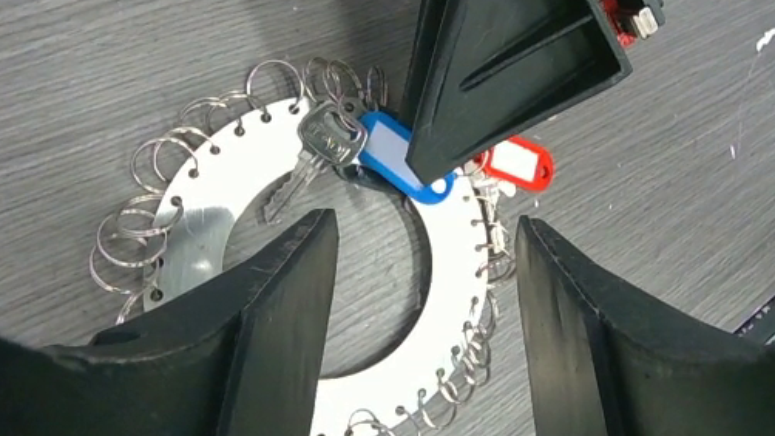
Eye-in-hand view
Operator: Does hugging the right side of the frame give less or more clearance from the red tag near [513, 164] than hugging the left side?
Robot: less
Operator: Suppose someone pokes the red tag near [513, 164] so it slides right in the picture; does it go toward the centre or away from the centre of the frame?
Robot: away from the centre
